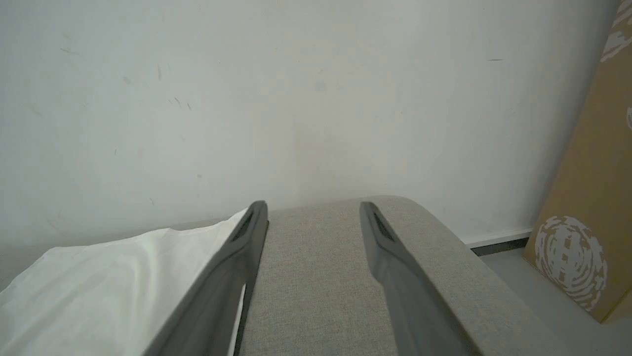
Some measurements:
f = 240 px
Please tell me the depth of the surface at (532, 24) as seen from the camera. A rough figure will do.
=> 0.48 meters
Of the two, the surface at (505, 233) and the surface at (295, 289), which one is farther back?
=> The surface at (505, 233)
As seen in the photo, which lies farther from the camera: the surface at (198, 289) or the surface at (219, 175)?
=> The surface at (219, 175)
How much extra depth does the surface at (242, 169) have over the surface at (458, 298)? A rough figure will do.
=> 0.28 meters
